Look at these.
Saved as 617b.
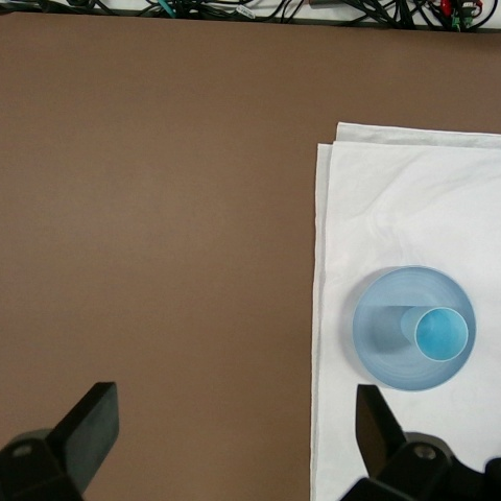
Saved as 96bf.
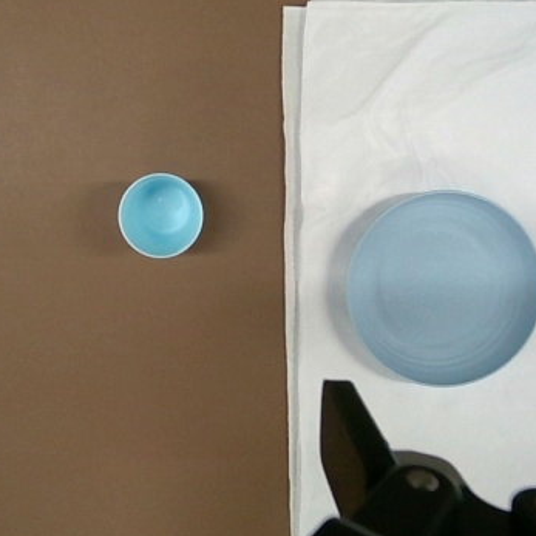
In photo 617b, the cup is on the right.
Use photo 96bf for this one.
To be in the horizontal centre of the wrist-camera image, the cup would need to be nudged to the right.
